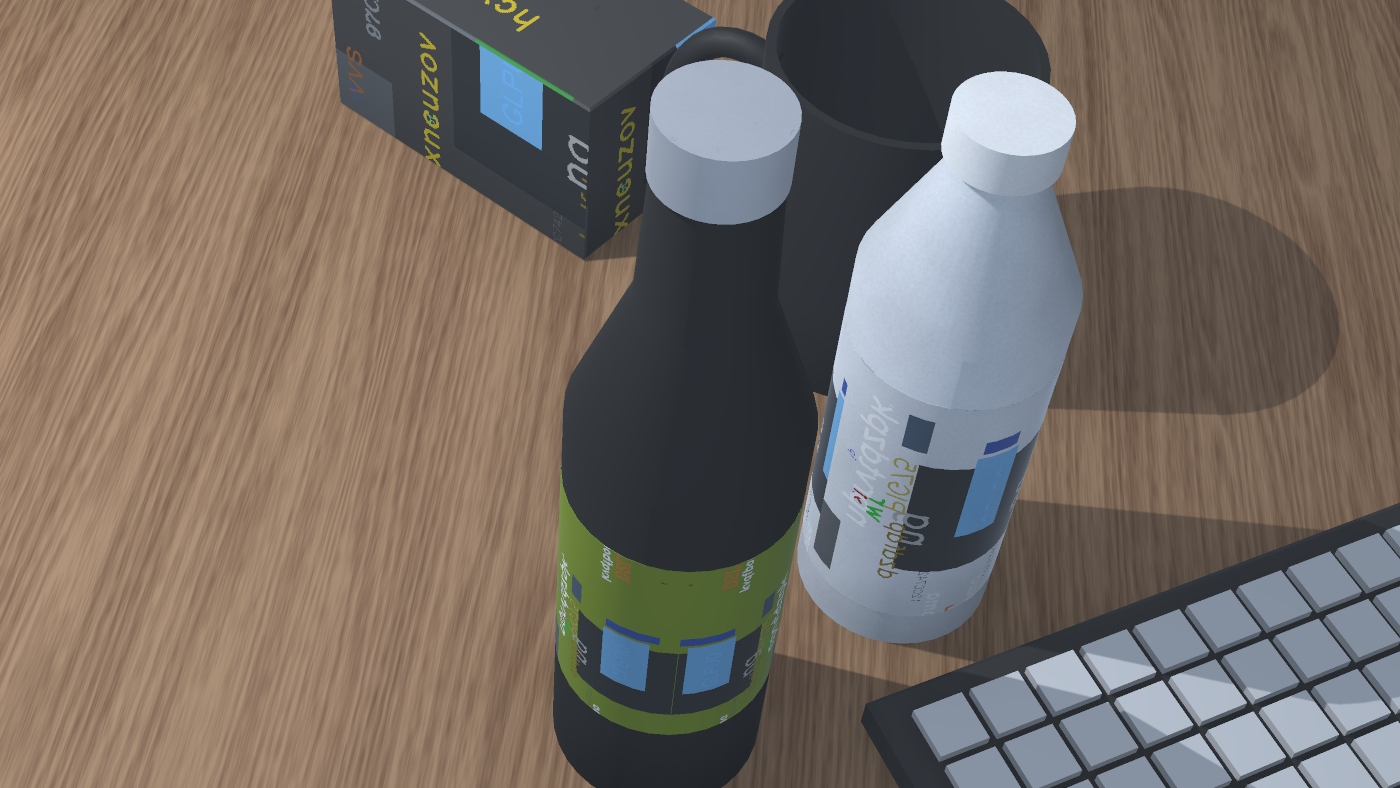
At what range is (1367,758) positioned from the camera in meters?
0.534

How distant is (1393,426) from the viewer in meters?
0.640

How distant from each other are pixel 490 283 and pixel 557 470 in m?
0.085

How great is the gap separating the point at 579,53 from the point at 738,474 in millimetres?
250

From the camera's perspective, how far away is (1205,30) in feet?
2.536

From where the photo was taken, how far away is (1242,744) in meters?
0.534

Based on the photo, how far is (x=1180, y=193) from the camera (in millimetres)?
707

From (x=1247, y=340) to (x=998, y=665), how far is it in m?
0.183

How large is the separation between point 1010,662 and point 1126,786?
0.162 feet

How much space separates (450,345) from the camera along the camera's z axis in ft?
2.067

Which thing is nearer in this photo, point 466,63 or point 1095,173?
point 466,63

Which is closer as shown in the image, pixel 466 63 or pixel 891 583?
pixel 891 583

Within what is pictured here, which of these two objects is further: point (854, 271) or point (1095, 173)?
point (1095, 173)

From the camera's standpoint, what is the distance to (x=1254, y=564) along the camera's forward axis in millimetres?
579

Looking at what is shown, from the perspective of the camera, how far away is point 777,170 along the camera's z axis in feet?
1.204

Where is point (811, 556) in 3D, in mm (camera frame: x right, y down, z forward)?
(34, 49, 565)

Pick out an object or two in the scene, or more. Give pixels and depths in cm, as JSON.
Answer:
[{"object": "box", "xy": [520, 97], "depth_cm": 62.7}]

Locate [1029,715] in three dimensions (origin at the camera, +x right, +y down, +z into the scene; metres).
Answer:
(0.094, 0.092, 0.534)
